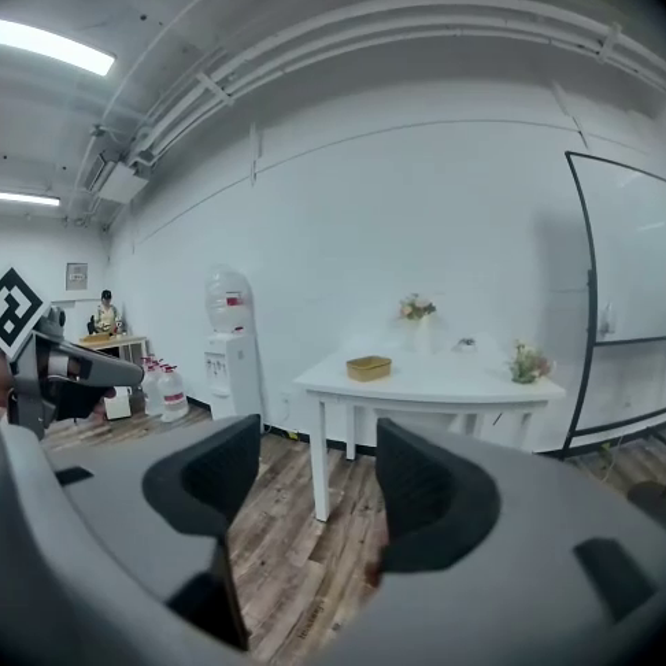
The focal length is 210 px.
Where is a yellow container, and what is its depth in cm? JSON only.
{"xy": [363, 370], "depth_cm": 67.0}
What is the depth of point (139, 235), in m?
2.34
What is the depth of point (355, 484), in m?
0.98
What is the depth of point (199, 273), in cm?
176.0
